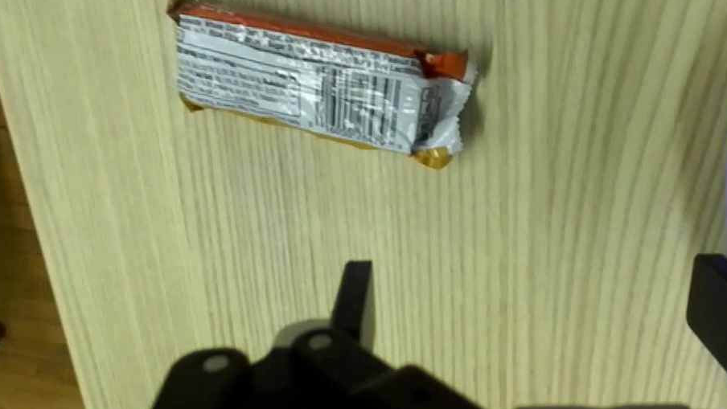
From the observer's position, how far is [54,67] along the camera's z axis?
28.9cm

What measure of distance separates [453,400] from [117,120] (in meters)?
0.25

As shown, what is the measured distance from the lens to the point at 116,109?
0.28 meters

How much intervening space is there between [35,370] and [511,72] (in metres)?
1.65

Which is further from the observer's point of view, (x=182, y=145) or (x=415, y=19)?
(x=182, y=145)

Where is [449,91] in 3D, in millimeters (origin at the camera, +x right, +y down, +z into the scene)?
(31, -41, 213)

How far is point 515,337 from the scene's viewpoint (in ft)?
0.82

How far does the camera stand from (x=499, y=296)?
0.806 ft

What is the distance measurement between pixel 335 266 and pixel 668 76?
15.8 cm

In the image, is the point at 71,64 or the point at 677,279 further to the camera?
the point at 71,64

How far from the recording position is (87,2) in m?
0.27

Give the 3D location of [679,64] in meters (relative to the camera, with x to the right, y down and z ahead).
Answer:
(0.109, -0.048, 0.193)

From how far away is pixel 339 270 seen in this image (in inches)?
10.63

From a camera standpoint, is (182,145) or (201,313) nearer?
(182,145)

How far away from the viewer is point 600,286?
228 mm

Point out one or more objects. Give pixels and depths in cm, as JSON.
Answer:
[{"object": "silver-and-orange bar", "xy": [320, 81], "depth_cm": 21.4}]

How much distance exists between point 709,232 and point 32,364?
65.98 inches

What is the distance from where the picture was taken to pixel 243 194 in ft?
0.90
